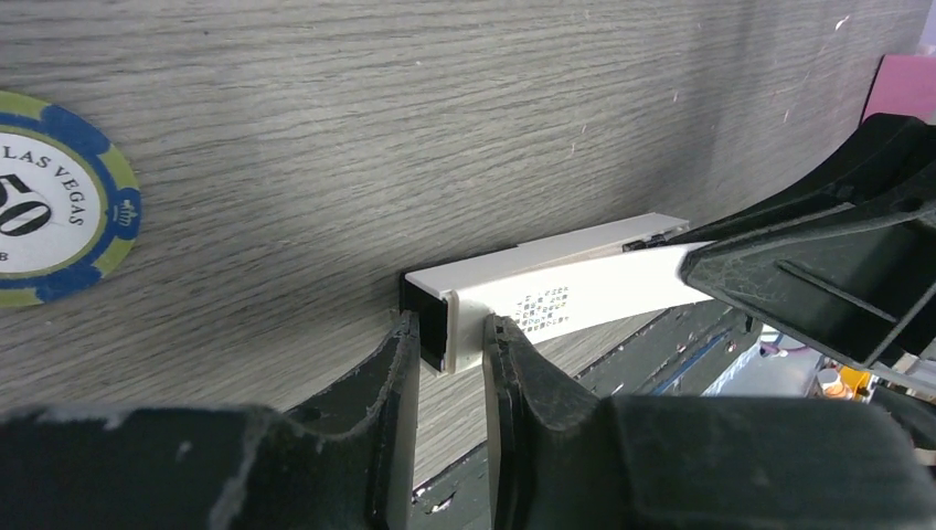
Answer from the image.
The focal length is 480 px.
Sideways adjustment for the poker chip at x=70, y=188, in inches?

Left: 2.9 inches

